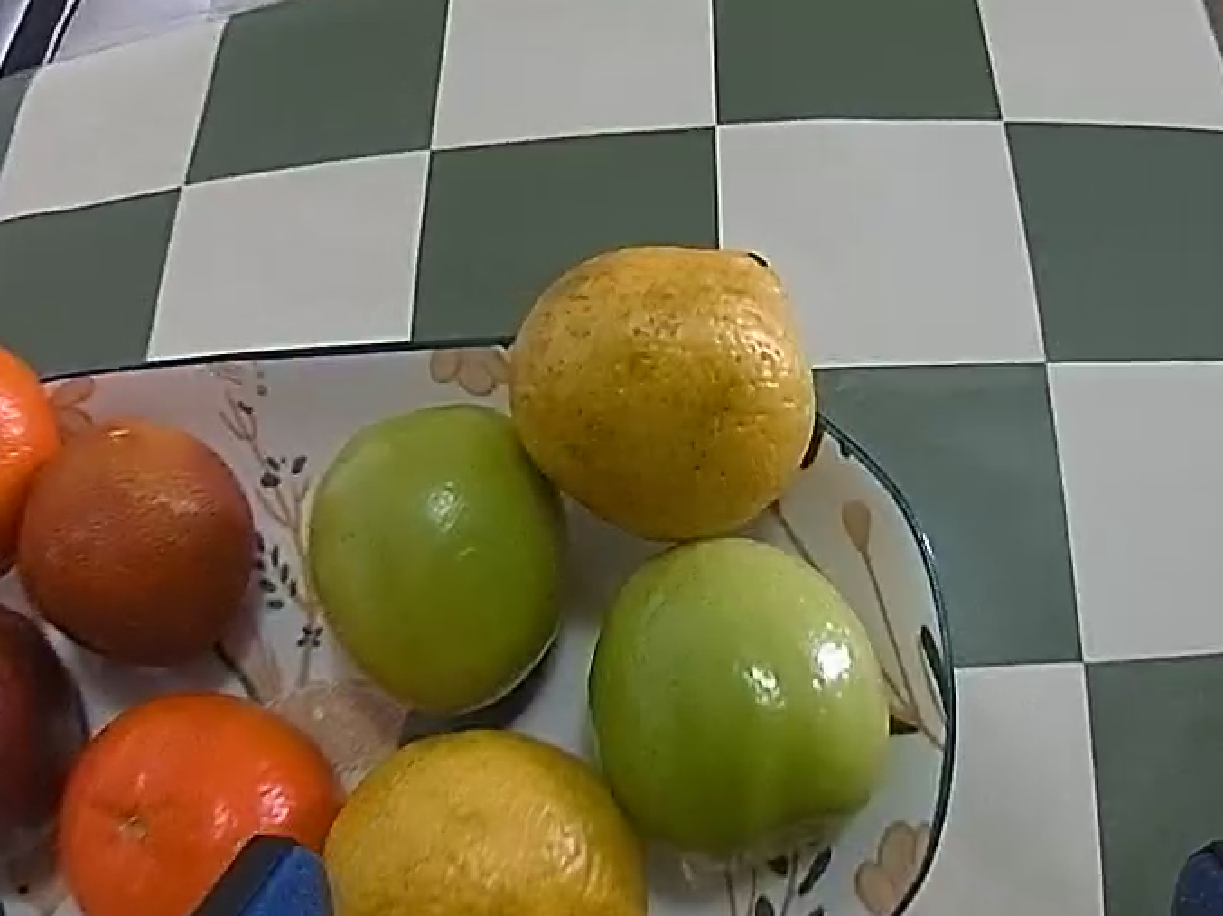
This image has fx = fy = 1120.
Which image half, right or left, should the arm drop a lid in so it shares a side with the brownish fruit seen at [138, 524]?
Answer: left
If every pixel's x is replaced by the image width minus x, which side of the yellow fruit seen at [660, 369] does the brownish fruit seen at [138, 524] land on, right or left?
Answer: right
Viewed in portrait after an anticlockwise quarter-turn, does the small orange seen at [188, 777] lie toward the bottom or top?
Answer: bottom
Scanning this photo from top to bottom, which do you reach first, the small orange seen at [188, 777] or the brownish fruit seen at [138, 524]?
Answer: the brownish fruit
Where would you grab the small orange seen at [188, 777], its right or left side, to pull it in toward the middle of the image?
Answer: right
